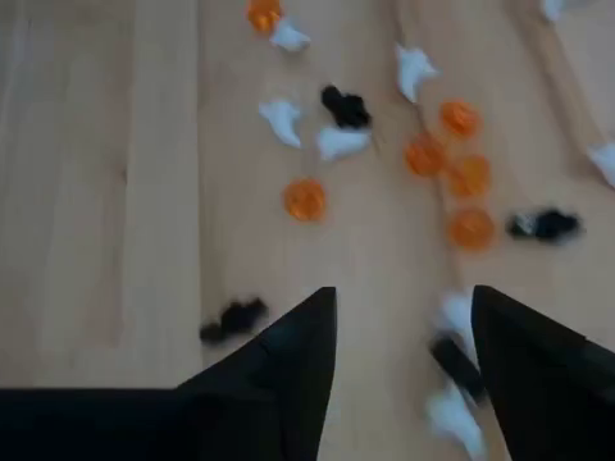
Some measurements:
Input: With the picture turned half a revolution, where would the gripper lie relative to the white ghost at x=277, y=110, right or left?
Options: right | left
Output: left
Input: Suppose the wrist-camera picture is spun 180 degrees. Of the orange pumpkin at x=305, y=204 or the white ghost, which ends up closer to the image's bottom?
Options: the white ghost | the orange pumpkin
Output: the white ghost
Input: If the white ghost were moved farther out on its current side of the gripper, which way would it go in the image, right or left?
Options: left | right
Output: left
